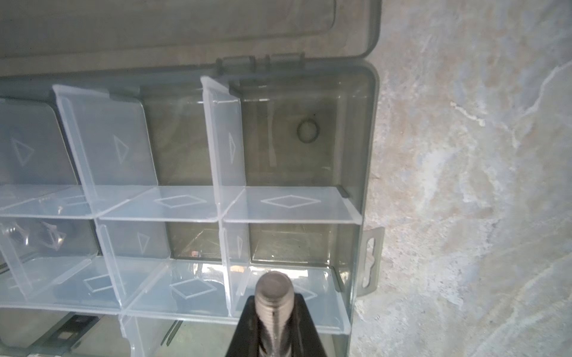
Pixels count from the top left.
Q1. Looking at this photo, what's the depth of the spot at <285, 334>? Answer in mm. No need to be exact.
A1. 77 millimetres, roughly.

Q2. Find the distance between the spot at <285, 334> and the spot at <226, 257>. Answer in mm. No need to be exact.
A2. Approximately 51 millimetres.

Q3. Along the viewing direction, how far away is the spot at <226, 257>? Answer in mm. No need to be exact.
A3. Somewhere near 113 millimetres.

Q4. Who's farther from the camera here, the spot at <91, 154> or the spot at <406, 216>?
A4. It's the spot at <406, 216>.

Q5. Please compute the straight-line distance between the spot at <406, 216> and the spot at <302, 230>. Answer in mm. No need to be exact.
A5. Roughly 80 millimetres.

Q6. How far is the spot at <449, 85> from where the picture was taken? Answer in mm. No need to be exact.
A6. It's 125 millimetres away.

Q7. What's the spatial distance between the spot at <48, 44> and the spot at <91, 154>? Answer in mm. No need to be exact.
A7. Roughly 100 millimetres in a straight line.

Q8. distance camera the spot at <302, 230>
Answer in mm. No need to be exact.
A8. I'd say 161 millimetres.

